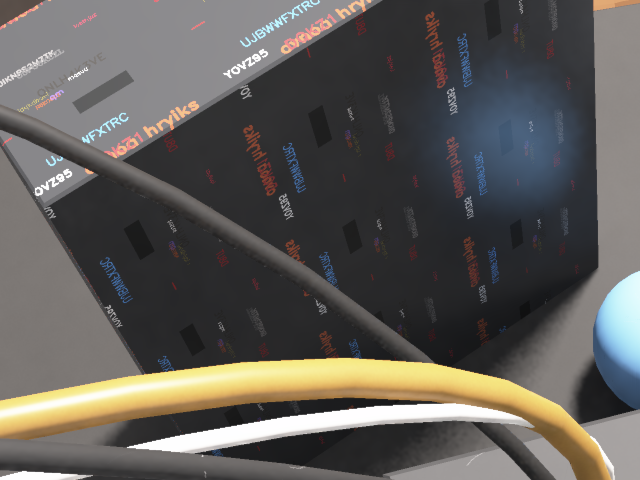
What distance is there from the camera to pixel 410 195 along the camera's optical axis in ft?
1.402

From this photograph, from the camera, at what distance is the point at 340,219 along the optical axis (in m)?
0.416

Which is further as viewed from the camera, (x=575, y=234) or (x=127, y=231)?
(x=575, y=234)

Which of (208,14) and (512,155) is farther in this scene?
(512,155)

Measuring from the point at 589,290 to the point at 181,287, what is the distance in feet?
0.630

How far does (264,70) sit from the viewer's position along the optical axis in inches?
13.84

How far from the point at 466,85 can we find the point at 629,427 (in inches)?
4.18

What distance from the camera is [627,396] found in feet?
1.570

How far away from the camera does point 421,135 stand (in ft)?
1.340

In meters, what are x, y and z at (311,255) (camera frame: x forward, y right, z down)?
(0.420, -0.002, 0.004)

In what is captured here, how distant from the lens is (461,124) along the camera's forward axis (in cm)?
41.6

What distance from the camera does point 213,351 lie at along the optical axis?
428mm

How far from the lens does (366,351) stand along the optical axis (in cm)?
48.0

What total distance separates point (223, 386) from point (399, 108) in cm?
13.3

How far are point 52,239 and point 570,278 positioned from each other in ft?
0.677

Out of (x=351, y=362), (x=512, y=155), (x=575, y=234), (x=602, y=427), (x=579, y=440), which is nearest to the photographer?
(x=351, y=362)

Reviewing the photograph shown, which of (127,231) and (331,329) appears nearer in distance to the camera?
(127,231)

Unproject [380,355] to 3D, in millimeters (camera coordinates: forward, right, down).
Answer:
(488, 20, 39)

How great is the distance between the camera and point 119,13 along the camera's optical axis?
1.209ft

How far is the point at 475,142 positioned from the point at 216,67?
0.336 ft

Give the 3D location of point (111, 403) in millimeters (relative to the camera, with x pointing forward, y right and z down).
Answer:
(275, -39, 31)

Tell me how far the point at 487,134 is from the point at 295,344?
0.290 ft

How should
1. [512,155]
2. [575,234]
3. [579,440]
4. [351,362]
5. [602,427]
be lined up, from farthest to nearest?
[575,234]
[512,155]
[602,427]
[579,440]
[351,362]
